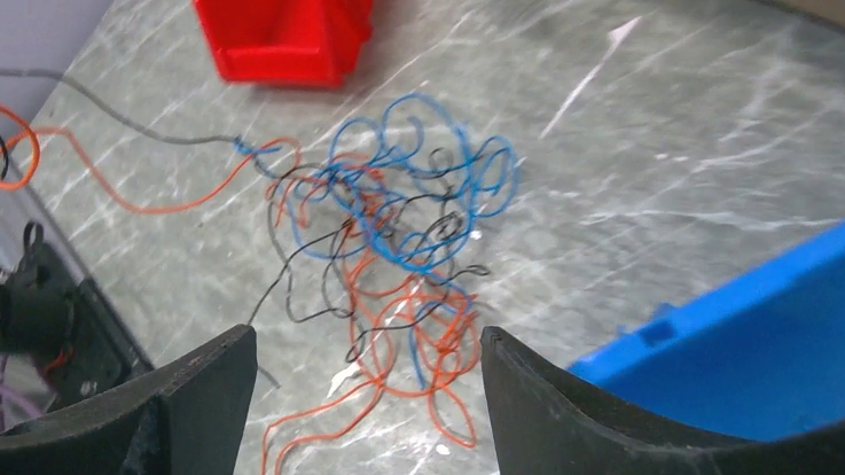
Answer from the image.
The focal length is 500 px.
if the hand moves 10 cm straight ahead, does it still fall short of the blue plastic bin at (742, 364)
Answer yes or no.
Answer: No.
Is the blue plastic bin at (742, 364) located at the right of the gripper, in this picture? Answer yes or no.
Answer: Yes.
